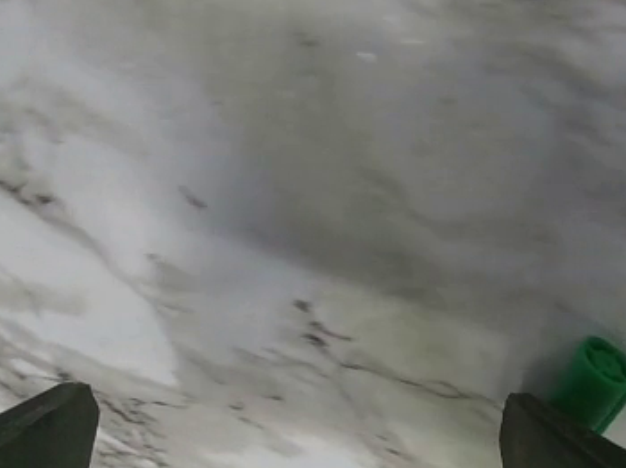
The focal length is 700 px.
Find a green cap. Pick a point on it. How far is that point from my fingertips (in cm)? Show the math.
Where the fingertips would meet: pixel (289, 409), depth: about 14.9 cm
Green cap: pixel (596, 381), depth: about 13.7 cm
Forward = object depth - fingertip depth = 13.7 - 14.9 = -1.2 cm
Right of the fingertips: about 6.1 cm
Down from the fingertips: about -0.7 cm
Distance = sqrt(forward^2 + right^2 + down^2) = sqrt((-1.2)^2 + 6.1^2 + (-0.7)^2) = 6.3 cm
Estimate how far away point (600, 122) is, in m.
0.110
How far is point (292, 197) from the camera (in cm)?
14.0
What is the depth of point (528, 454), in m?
0.129
